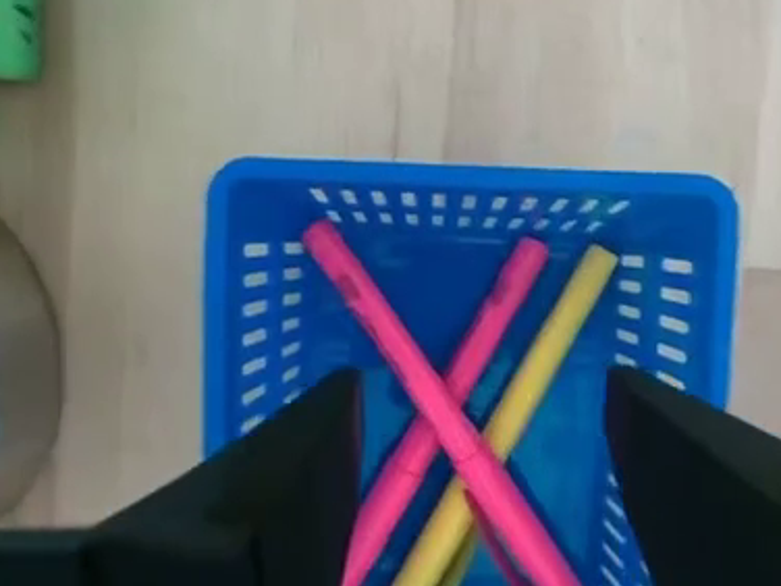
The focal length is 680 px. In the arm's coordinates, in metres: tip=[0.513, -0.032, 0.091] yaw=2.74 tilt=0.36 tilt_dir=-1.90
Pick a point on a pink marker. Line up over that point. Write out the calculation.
Pink marker: at (491, 487)
Going straight down, the gripper lands at: (473, 356)
Offset right in the picture: about 0.005 m
Offset up in the picture: about -0.036 m
Picture right, in the arm's axes = (cos(yaw), sin(yaw)) = (cos(2.74), sin(2.74)) = (-0.920, 0.391)
Picture up, in the arm's axes = (-sin(yaw), cos(yaw)) = (-0.391, -0.920)
Move = offset right * picture right + offset up * picture up = 0.005 * (-0.920, 0.391) + (-0.036) * (-0.391, -0.920) = (0.009, 0.035) m
Goal = tip + move = (0.513, -0.032) + (0.009, 0.035) = (0.522, 0.003) m
Distance to move = sqrt(0.009^2 + 0.035^2) = 0.036 m
Lined up already (within 0.02 m)? 0.036 >= 0.02, so no
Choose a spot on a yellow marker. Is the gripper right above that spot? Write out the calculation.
Yellow marker: at (439, 541)
Going straight down, the gripper lands at: (473, 356)
Offset right in the picture: about -0.010 m
Offset up in the picture: about -0.054 m
Picture right, in the arm's axes = (cos(yaw), sin(yaw)) = (cos(2.74), sin(2.74)) = (-0.920, 0.391)
Picture up, in the arm's axes = (-sin(yaw), cos(yaw)) = (-0.391, -0.920)
Move = offset right * picture right + offset up * picture up = -0.010 * (-0.920, 0.391) + (-0.054) * (-0.391, -0.920) = (0.030, 0.046) m
Goal = tip + move = (0.513, -0.032) + (0.030, 0.046) = (0.543, 0.014) m
Distance to move = sqrt(0.030^2 + 0.046^2) = 0.055 m
Lined up (within 0.02 m)? 0.055 >= 0.02, so no
